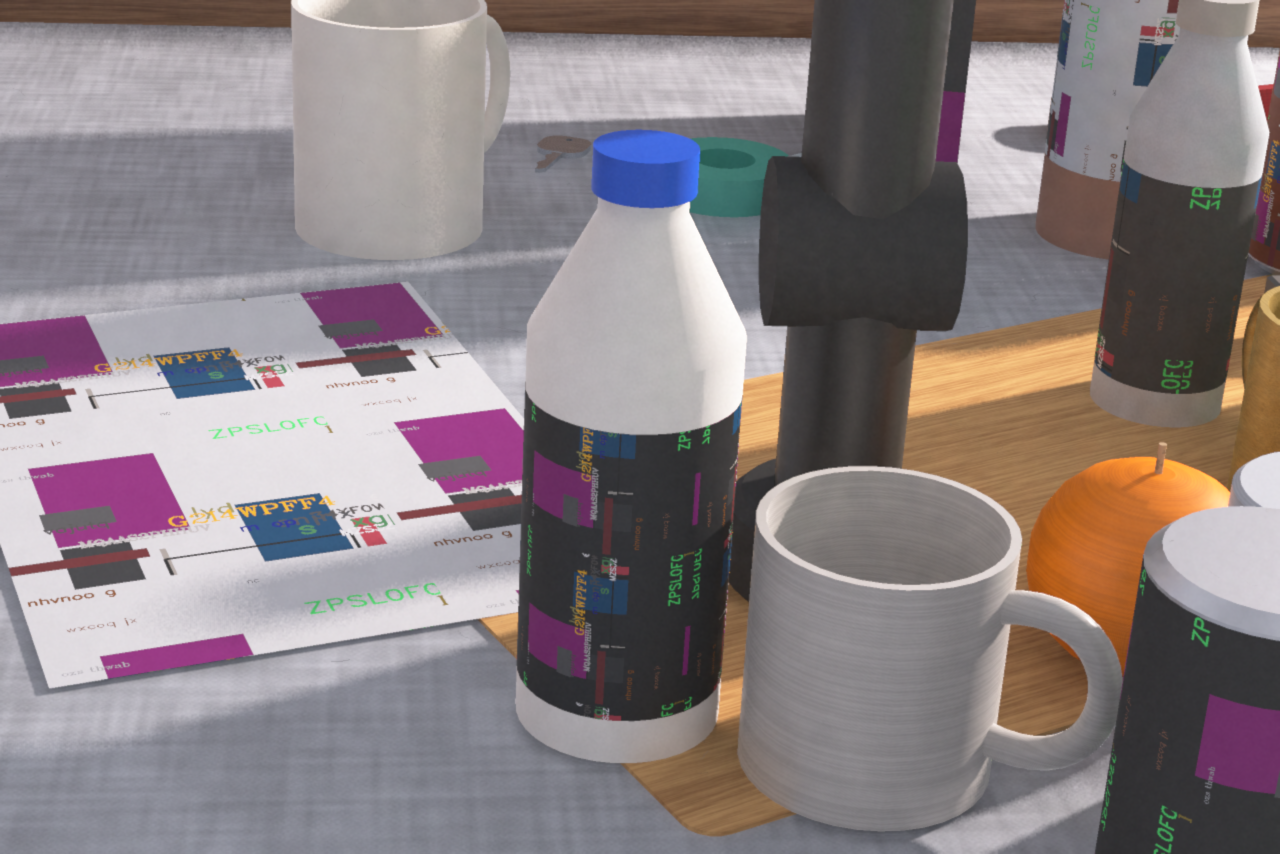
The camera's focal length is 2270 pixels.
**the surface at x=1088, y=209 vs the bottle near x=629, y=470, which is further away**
surface at x=1088, y=209

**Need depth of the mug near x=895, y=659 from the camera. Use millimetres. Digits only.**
637

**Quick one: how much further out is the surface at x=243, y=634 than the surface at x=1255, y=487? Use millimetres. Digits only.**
102

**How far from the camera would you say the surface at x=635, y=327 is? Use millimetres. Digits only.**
632

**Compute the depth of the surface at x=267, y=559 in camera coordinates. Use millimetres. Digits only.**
790

